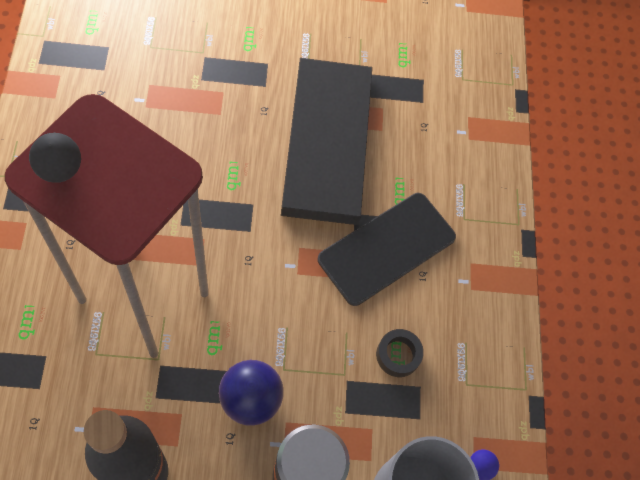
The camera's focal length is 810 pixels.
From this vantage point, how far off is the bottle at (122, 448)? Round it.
Roughly 64 cm.
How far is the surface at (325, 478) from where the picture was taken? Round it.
I'd estimate 72 cm.
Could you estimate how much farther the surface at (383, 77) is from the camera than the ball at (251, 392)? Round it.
That's about 25 cm.
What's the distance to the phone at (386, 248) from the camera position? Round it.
Its depth is about 94 cm.
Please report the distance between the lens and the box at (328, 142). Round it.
Its depth is about 98 cm.
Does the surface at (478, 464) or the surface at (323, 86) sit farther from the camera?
The farther one is the surface at (323, 86).
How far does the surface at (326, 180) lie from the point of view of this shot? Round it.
Looks like 96 cm.
